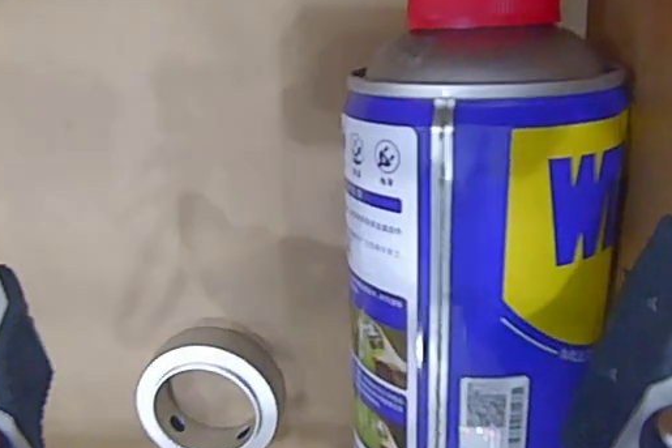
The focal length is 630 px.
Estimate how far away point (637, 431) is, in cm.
7.9
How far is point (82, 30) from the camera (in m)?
0.19
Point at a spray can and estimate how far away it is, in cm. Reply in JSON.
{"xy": [483, 132], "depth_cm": 12.1}
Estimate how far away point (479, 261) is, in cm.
13.0
